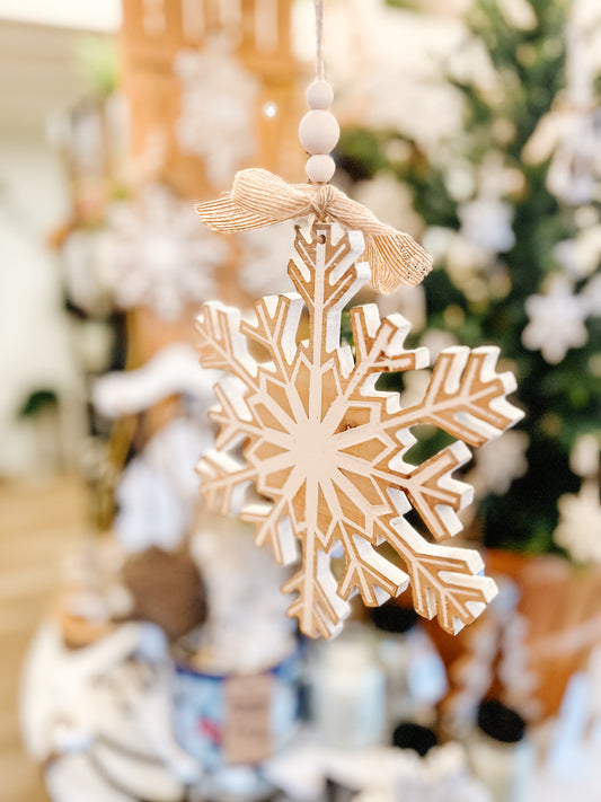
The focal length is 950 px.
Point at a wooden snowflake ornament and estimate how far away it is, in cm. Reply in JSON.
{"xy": [346, 442], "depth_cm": 29.7}
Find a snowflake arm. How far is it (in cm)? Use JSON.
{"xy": [466, 397], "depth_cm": 27.1}
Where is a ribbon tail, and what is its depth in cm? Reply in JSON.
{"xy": [230, 217], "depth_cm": 30.2}
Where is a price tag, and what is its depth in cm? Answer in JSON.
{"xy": [248, 719], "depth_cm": 62.1}
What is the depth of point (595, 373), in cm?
65.9
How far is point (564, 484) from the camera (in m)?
0.683
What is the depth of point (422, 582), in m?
0.294
